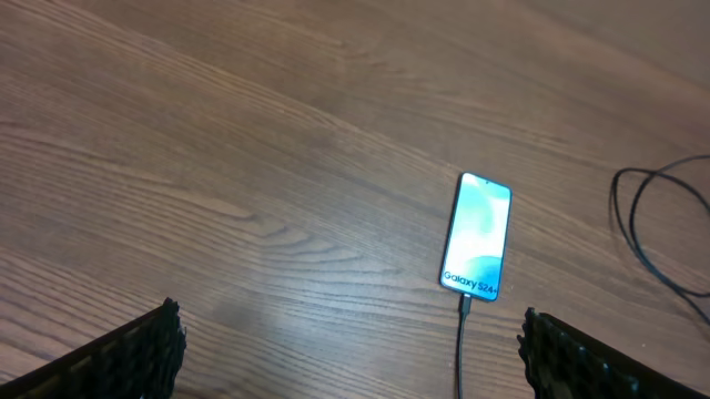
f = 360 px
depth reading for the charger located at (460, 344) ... 41.0 centimetres
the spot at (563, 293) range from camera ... 46.6 centimetres
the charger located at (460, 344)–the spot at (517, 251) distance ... 14.7 centimetres
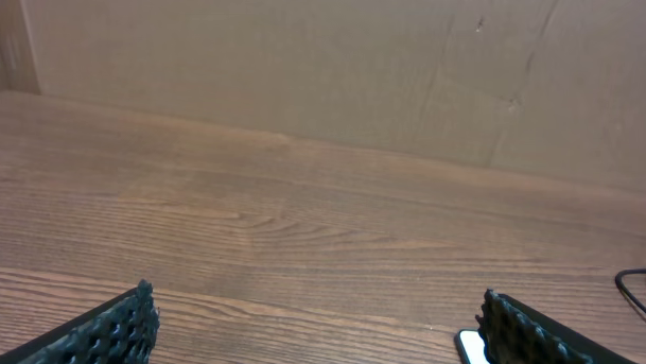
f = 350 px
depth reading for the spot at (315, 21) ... 53.7 centimetres
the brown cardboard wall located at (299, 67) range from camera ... 56.9 centimetres
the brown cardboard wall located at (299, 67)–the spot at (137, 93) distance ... 28.9 centimetres
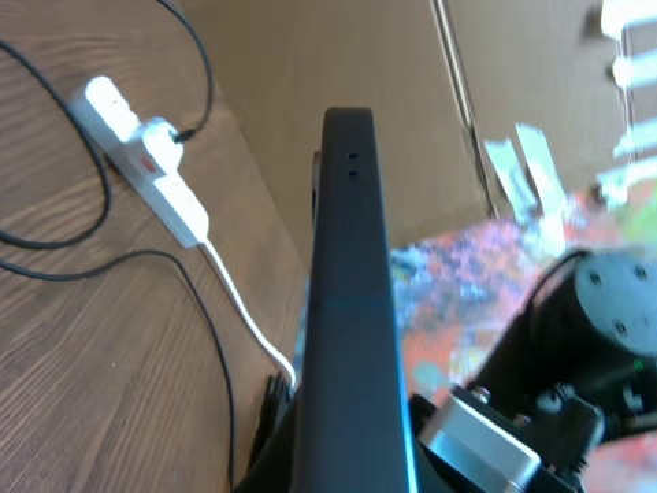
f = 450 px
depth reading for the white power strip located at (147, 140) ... 45.2 centimetres
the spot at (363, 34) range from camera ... 82.0 centimetres
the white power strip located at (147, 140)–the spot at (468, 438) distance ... 41.0 centimetres
